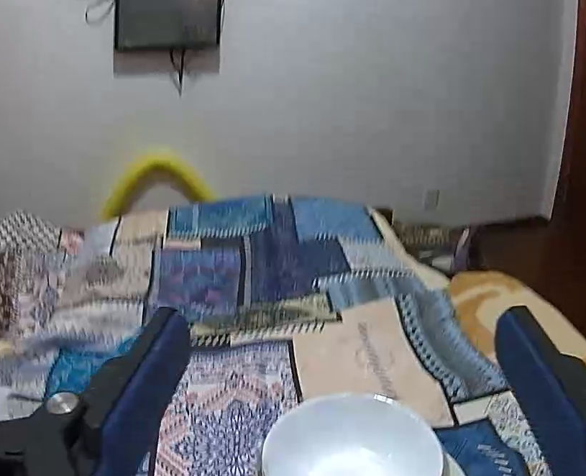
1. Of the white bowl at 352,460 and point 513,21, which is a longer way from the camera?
Point 513,21
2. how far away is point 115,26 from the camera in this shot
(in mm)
1372 mm
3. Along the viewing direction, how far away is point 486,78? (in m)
1.929 m
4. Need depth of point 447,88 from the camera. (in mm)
1897 mm
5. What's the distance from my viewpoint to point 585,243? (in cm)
205.2 cm
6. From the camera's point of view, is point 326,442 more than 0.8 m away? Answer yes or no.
No
